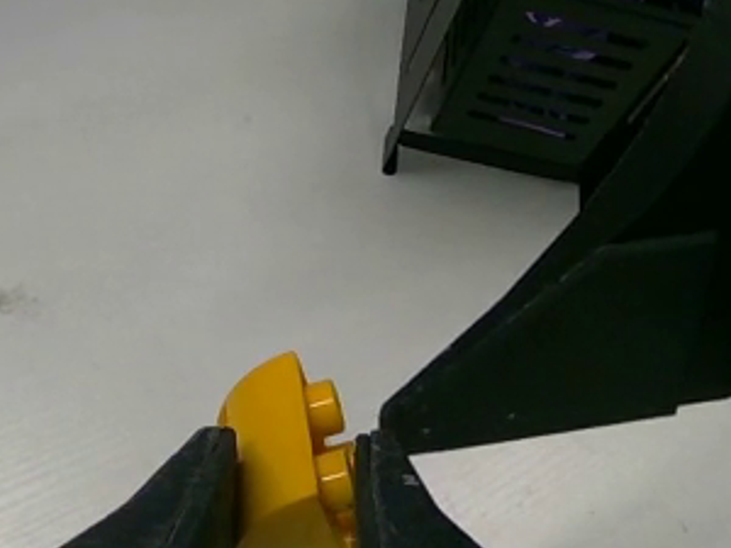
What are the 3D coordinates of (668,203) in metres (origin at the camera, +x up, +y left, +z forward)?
(0.012, -0.053, 0.169)

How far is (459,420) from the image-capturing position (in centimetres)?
20.0

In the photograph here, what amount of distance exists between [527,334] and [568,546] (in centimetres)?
24.0

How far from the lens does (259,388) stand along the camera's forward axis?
0.502 ft

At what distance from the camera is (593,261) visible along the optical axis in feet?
0.576

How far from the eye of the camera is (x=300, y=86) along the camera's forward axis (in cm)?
46.7

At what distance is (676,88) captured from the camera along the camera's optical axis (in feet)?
0.564

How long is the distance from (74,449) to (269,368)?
0.788 ft

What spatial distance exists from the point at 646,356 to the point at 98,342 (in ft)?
0.843

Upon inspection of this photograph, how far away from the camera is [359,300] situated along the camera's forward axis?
16.69 inches

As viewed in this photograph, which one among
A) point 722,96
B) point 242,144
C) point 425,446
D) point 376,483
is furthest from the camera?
point 242,144

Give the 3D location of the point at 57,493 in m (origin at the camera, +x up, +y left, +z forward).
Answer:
(-0.085, 0.119, 0.358)

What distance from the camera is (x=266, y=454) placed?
14.2 cm

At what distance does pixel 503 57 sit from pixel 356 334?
13.0cm

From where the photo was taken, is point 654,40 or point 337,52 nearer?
point 654,40

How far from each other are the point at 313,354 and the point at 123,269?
0.089m

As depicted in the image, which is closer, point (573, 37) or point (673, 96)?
point (673, 96)

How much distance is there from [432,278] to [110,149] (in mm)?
156

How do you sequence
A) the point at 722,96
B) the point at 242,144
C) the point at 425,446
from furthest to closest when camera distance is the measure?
the point at 242,144 → the point at 425,446 → the point at 722,96

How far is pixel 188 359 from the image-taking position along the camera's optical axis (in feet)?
1.293

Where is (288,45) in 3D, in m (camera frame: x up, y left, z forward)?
(0.112, 0.038, 0.475)

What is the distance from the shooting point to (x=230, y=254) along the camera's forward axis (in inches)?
16.51

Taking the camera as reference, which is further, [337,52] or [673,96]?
[337,52]
